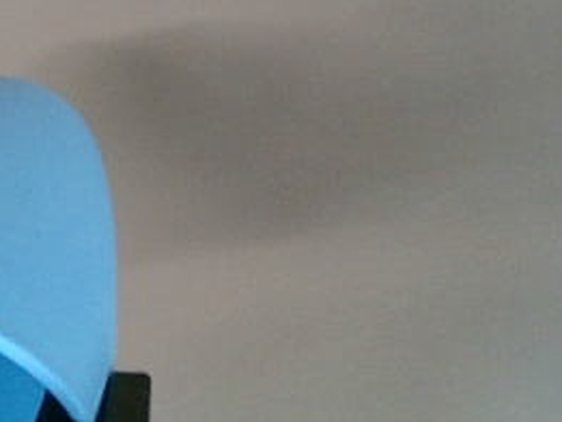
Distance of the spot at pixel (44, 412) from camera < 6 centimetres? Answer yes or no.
No

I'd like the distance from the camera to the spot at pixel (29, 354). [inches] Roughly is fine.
~5 inches

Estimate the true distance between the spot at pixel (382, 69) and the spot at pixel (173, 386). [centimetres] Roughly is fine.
~18 centimetres

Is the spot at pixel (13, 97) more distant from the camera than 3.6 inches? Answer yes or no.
Yes

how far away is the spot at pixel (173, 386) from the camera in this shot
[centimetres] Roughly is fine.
~40 centimetres

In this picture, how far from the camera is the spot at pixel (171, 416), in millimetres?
~408 millimetres

